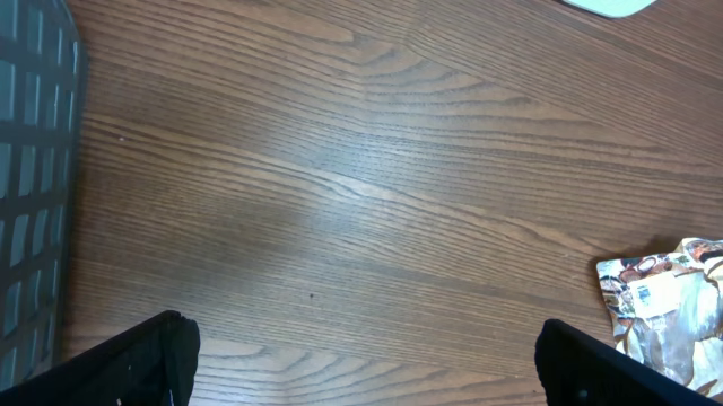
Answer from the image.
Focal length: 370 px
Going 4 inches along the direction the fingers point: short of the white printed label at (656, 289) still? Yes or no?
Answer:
yes
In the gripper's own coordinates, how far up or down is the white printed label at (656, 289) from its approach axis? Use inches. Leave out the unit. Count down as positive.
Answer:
6.8
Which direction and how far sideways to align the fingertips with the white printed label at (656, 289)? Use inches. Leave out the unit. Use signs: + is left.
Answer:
-12.0
